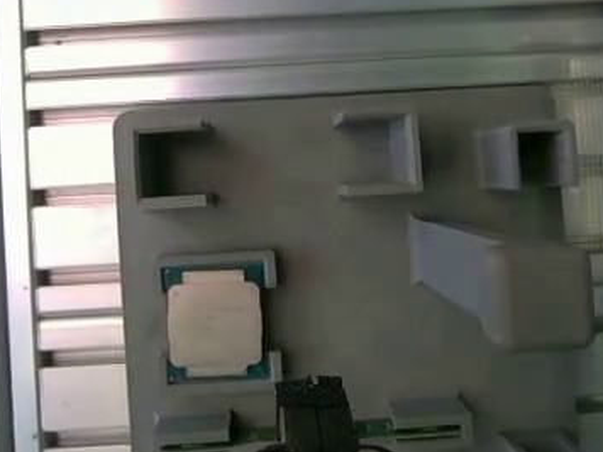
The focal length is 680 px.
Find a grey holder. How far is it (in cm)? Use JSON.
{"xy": [529, 293], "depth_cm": 18.9}
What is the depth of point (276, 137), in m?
0.331
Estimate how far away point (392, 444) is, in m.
0.323
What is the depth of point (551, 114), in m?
0.334
